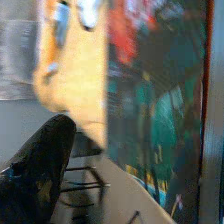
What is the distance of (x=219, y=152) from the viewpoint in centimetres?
7.2

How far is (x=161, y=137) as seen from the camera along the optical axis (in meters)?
0.10

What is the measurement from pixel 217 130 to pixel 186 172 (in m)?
0.02

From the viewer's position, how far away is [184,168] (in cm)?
8.4

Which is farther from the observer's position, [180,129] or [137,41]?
[137,41]

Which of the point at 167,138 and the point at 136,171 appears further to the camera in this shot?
the point at 136,171

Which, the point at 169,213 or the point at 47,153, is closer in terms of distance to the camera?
the point at 47,153

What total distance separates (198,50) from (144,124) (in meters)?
0.06

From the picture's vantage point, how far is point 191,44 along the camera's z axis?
75 mm

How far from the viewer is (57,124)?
90 millimetres

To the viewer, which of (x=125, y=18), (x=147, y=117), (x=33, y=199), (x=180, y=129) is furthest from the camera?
(x=125, y=18)

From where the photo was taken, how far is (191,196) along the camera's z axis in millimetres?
82

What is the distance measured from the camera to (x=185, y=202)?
0.276 ft

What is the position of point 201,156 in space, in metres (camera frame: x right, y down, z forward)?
(0.037, 0.019, 0.076)

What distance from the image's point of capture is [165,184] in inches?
3.84

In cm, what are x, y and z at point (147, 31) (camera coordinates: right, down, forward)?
(2.0, -4.6, 10.7)

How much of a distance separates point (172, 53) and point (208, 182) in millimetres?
59

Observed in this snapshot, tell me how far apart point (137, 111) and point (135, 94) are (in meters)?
0.01

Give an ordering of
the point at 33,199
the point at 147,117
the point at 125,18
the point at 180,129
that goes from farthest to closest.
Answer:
the point at 125,18, the point at 147,117, the point at 180,129, the point at 33,199

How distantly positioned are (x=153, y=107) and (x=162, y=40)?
35 millimetres

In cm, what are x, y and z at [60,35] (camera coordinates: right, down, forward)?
(-11.3, -16.6, 42.0)

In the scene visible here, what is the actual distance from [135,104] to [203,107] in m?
0.06

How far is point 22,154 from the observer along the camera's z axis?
6.7 centimetres
